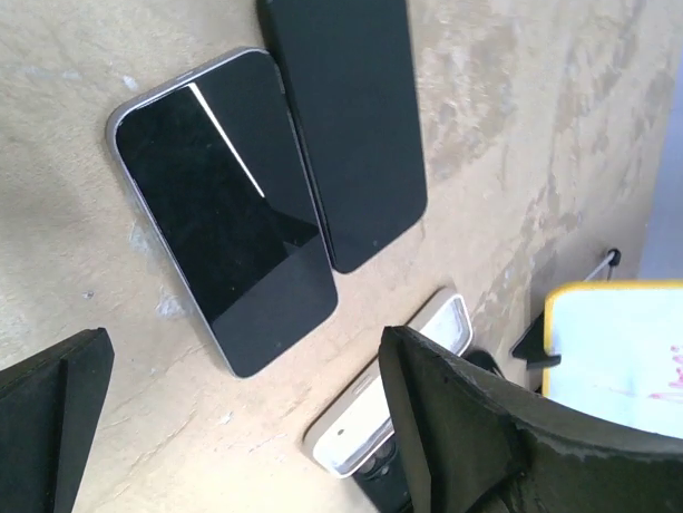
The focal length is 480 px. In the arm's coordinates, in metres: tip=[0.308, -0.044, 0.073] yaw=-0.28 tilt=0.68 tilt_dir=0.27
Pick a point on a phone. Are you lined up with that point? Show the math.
Phone: at (201, 136)
Spot straight below the gripper: (167, 258)
Error right in the image ≈ 0.018 m
Error up in the image ≈ 0.047 m
Image right, in the arm's axes = (cos(yaw), sin(yaw)) = (cos(-0.28), sin(-0.28)) = (0.961, -0.276)
Image up, in the arm's axes = (-sin(yaw), cos(yaw)) = (0.276, 0.961)
Move = error right × image right + error up × image up = 0.018 × (0.961, -0.276) + 0.047 × (0.276, 0.961) = (0.030, 0.040) m
New position = tip + move = (0.308, -0.044) + (0.030, 0.040) = (0.338, -0.004) m
Distance to move = √(0.030² + 0.040²) = 0.050 m
Lined up (within 0.02 m)? 0.050 ≥ 0.02, so no
